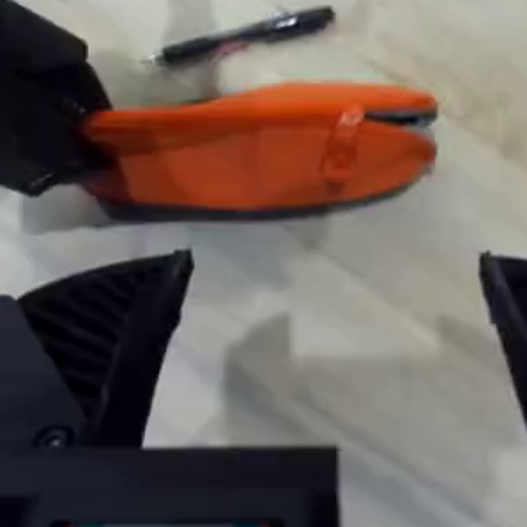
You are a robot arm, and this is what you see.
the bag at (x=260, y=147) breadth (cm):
7.9
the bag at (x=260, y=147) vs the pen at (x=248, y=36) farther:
pen
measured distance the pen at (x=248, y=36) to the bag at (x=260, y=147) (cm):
13.0
